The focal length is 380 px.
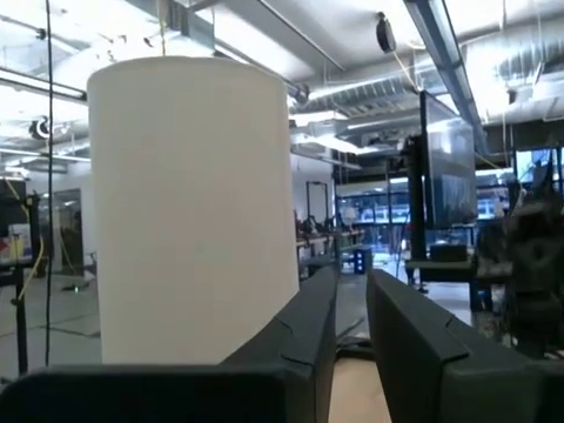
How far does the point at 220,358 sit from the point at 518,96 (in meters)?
5.430

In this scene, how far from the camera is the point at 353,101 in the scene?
183.05 inches

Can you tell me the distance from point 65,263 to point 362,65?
412.2 cm

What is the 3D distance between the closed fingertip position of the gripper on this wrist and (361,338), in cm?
82.5

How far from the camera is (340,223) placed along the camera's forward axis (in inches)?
207.92

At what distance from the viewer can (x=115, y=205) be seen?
25.3 cm

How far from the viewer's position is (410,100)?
462.1 cm

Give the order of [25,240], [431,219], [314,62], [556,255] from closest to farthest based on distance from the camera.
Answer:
[556,255] → [431,219] → [25,240] → [314,62]

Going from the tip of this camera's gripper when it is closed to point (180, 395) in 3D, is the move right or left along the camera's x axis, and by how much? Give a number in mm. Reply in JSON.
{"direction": "left", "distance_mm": 28}

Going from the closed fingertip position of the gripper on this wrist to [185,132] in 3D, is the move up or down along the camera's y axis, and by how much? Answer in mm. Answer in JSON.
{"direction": "up", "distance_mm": 70}

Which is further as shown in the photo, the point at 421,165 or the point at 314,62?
the point at 314,62

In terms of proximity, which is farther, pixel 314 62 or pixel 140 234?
pixel 314 62

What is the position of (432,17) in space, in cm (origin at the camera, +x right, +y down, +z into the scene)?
(115.2, -148.3, 282.2)

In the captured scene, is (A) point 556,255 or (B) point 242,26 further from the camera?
(B) point 242,26

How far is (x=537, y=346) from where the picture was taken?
2.106ft

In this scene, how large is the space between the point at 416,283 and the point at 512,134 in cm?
468.8

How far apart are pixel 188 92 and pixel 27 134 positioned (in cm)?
560.3

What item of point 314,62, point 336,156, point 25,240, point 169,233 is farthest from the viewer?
point 336,156

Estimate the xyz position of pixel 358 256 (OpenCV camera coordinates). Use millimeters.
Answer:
(1055, 618, 5137)

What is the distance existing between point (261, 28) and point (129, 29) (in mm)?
1143

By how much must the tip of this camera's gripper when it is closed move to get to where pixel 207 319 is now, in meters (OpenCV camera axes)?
(-0.066, 0.048, 0.138)

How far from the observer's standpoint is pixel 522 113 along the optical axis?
480.7 cm

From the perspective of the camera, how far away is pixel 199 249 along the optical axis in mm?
246

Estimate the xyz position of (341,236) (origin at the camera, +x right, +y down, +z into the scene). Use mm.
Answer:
(831, 352, 5255)

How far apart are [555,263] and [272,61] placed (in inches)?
159.13

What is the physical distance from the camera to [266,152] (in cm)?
27.1

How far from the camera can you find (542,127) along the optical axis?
4747 millimetres
